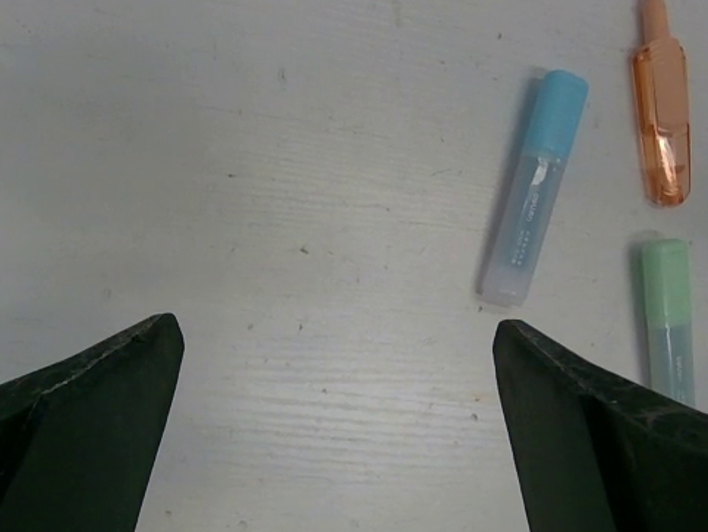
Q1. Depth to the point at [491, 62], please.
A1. About 28.8 centimeters.

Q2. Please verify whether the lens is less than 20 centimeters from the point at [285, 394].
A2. no

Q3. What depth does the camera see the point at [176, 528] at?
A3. I'd say 26.2 centimeters.

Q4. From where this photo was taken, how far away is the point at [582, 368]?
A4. About 10.4 centimeters from the camera.

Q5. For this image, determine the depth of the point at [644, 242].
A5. That's 31.3 centimeters.

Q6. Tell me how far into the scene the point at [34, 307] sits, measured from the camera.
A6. Somewhere near 24.5 centimeters.

